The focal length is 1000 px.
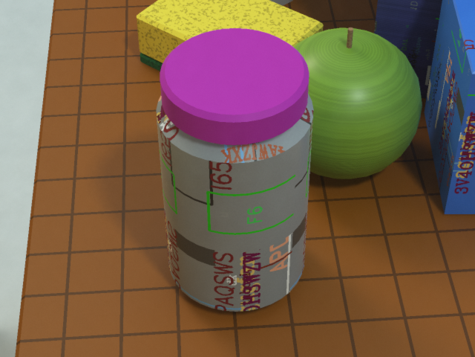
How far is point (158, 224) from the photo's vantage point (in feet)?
1.583

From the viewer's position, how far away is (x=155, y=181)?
1.652ft

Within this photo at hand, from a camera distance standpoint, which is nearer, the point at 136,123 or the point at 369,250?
the point at 369,250

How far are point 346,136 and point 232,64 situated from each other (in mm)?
94

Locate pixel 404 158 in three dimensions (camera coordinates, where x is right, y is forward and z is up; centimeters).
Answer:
(8.6, 51.4, 1.0)

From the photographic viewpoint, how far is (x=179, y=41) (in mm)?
539

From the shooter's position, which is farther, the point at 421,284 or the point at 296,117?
the point at 421,284

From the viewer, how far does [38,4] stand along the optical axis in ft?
7.236

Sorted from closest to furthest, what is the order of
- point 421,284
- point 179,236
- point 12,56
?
point 179,236, point 421,284, point 12,56

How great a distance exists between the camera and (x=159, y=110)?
0.395 m

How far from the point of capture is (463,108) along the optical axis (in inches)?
17.36

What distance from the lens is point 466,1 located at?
46.1cm

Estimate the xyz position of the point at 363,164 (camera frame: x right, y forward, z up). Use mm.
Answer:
(59, 471, 6)

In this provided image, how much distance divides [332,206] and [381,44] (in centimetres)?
8.2

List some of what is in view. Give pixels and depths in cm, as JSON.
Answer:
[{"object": "jar", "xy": [235, 166], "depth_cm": 37.6}]

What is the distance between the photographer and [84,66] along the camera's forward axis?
572 mm

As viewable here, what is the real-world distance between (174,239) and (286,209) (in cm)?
5.4
